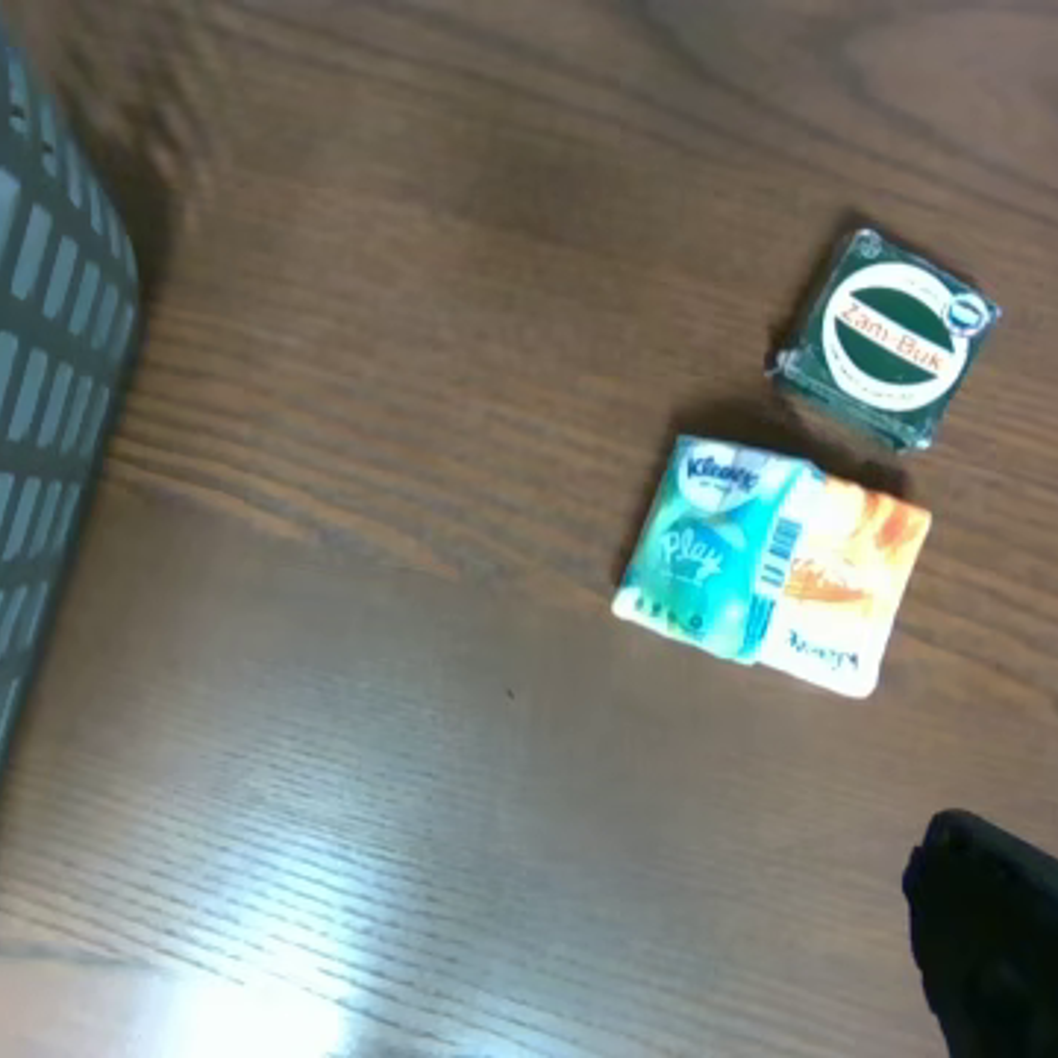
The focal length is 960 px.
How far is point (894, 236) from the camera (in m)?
0.38
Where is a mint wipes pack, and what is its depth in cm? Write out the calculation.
Pixel: (709, 568)
Edges: (681, 638), (756, 450)
Size in pixels = √((756 - 681)² + (638 - 450)²) = 202 px
Physical size ≈ 7.3 cm
Distance from the camera = focal length · physical size / size in pixels = 960 · 7.3 / 202 = 34.7 cm
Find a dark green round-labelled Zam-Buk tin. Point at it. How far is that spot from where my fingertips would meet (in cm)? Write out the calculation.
Where the fingertips would meet: pixel (430, 868), depth ≈ 9.5 cm
Dark green round-labelled Zam-Buk tin: pixel (897, 321), depth ≈ 35.9 cm
Ahead = object depth - fingertip depth = 35.9 - 9.5 = 26.4 cm
Right of the fingertips ≈ 17.4 cm
Down from the fingertips ≈ -11.3 cm
Total distance = √(ahead² + right² + down²) = √(26.4² + 17.4² + (-11.3)²) = 33.6 cm
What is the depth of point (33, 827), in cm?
38.1
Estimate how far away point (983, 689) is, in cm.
37.6
